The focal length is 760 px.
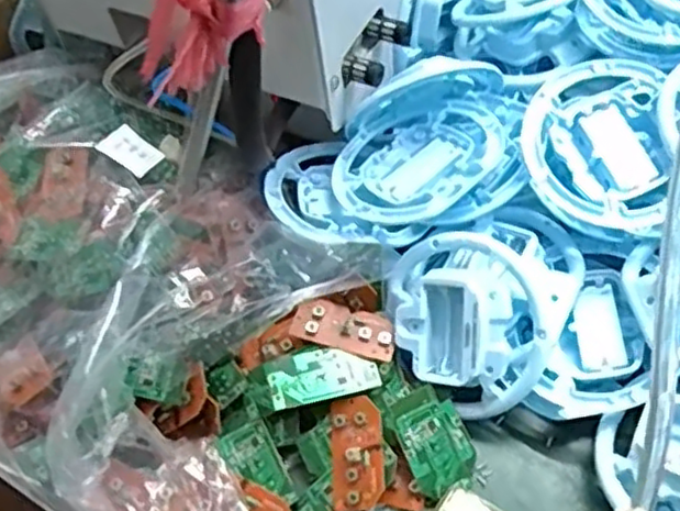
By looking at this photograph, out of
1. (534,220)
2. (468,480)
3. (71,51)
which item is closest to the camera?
(468,480)

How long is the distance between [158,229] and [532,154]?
211 millimetres

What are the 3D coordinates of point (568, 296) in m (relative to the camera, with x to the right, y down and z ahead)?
(0.130, 0.023, 0.427)

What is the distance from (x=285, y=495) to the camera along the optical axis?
0.42 metres

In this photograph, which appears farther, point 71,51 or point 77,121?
point 71,51

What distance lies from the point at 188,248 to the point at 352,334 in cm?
10.4

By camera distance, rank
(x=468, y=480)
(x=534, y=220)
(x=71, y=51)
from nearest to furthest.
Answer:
(x=468, y=480), (x=534, y=220), (x=71, y=51)

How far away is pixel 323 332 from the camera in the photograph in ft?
1.44

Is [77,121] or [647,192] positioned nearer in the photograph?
[647,192]

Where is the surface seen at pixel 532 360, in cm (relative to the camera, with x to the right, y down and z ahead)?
(10.4, 5.7, 40.4)

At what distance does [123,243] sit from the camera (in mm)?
421

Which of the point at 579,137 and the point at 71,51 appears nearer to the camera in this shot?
the point at 579,137

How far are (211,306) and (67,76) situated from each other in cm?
19.4

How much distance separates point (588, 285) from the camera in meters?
0.44

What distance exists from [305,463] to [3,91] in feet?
0.96

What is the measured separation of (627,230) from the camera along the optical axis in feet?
1.37

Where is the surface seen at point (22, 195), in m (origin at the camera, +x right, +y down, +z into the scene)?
(-0.188, -0.035, 0.470)

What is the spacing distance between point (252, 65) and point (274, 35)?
0.14 meters

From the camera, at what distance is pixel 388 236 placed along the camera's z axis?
1.493 ft

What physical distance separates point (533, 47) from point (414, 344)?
8.76 inches

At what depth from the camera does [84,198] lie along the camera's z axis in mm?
445

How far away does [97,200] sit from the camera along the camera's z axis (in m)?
0.44

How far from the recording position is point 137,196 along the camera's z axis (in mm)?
435
